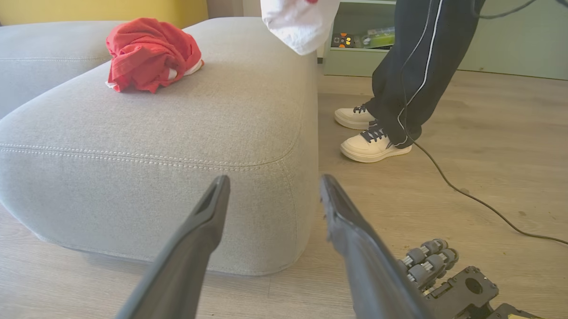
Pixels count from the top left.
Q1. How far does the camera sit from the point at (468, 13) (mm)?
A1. 510 millimeters

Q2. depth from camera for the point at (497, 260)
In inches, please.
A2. 22.2 inches

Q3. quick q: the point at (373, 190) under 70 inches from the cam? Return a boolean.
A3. true

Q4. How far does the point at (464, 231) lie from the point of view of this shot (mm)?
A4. 627 millimeters

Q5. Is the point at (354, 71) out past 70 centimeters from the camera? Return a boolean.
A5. true

